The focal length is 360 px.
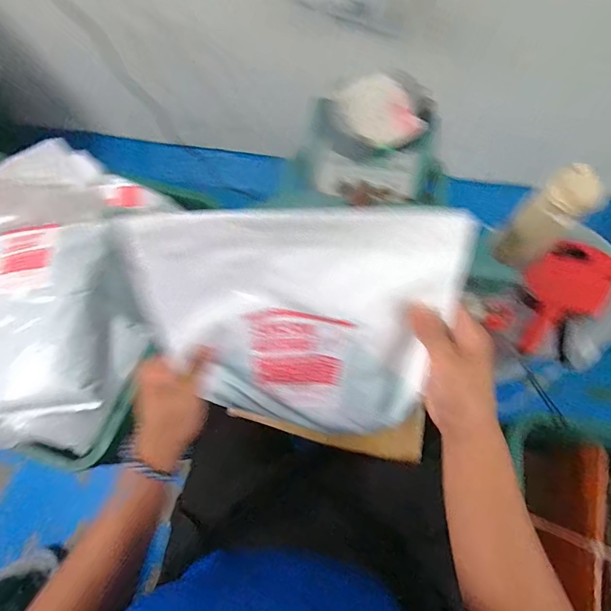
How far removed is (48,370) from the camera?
0.552 metres

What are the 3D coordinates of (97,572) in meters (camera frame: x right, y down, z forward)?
(-0.183, 0.236, 0.321)

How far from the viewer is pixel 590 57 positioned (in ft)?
5.019

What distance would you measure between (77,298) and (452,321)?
1.838 feet

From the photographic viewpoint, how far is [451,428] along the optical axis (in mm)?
298

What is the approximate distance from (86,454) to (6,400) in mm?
142

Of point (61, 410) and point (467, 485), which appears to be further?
point (61, 410)

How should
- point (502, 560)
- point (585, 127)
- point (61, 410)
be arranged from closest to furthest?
point (502, 560) → point (61, 410) → point (585, 127)

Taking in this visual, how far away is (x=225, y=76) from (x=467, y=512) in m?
1.423

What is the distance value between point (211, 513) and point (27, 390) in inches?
13.33

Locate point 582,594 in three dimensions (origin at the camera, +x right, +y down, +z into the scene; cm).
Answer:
(42.8, 44.7, 56.2)

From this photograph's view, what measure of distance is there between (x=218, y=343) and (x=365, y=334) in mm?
134

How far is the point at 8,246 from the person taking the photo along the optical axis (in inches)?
23.55

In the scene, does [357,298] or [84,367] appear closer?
[357,298]

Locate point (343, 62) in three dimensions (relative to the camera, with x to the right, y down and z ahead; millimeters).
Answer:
(126, -802, 1199)

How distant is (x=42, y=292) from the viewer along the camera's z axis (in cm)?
58.1

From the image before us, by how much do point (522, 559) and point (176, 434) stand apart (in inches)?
11.58

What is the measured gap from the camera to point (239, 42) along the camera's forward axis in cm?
117.1

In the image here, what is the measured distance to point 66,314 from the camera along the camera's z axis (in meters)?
0.574

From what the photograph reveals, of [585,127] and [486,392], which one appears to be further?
[585,127]

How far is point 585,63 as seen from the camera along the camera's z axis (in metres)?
1.542

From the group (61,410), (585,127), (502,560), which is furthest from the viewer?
(585,127)

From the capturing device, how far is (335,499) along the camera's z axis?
17.72 inches
